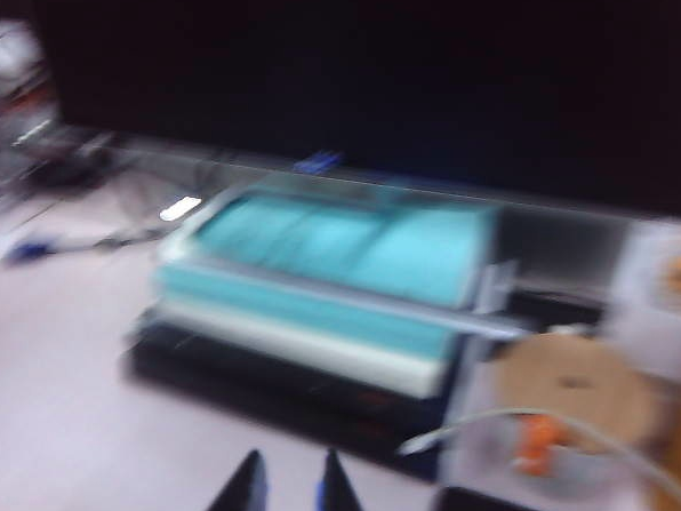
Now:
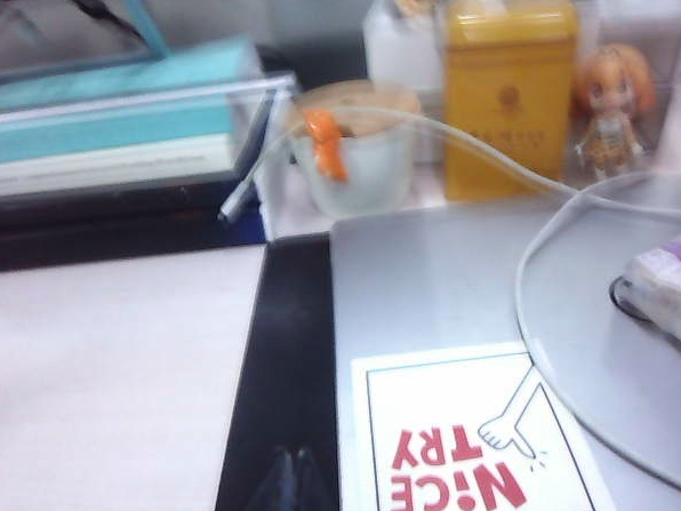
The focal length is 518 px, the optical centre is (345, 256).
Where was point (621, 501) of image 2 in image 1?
out of view
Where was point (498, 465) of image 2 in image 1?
out of view
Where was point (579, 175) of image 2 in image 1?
out of view
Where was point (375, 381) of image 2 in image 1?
out of view
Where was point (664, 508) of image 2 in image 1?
out of view
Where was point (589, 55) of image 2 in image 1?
out of view
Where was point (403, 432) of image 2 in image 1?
out of view
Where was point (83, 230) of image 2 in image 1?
[276, 401]
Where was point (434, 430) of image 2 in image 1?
out of view
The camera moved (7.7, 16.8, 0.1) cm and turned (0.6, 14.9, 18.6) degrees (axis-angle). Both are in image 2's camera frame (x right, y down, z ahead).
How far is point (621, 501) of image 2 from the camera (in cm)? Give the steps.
Match in image 1: out of view, so can't triangulate
Depth by eye ~ 18.4 cm
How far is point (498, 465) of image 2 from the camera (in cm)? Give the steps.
Match in image 1: out of view, so can't triangulate
Depth by eye ~ 20.1 cm
